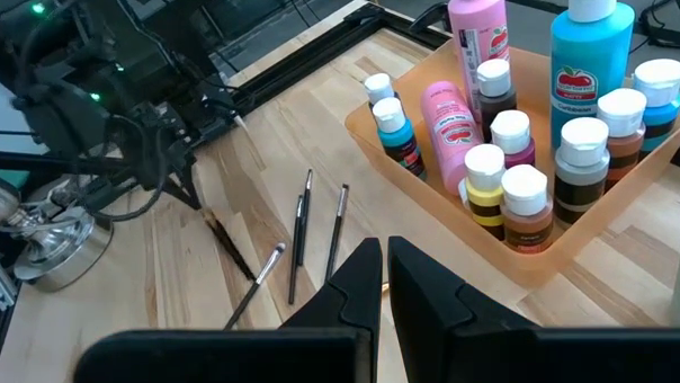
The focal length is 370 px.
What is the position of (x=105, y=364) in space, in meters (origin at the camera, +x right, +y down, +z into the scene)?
(-0.023, 0.017, 0.036)

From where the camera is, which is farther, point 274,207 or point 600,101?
point 274,207

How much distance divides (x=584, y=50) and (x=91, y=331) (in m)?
0.577

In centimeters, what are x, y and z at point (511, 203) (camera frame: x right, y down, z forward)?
(11.1, 0.8, 23.0)

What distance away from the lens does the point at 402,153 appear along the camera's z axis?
356 millimetres

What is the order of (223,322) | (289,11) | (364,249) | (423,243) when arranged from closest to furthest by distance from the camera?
(364,249) < (423,243) < (223,322) < (289,11)

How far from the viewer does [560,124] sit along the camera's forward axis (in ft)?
0.983

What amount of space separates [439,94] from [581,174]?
18.8cm

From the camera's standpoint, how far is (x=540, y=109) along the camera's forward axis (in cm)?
37.8

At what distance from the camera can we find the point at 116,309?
0.458 meters

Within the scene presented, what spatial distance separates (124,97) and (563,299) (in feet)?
1.483

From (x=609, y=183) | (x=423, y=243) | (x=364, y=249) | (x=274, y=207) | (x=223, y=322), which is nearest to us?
(x=364, y=249)

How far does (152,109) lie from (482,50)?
35.4cm

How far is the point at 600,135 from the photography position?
0.226 meters

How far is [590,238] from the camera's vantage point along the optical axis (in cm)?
28.1

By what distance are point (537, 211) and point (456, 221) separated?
0.081 meters

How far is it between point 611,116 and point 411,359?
0.244 meters

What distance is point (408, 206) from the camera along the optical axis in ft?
1.245

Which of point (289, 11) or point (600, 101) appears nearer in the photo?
point (600, 101)

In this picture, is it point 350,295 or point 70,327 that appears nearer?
point 350,295

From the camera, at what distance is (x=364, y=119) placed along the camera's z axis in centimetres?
41.6

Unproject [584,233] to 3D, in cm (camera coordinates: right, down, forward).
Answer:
(18.2, 3.1, 26.2)

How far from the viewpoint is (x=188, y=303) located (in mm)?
417
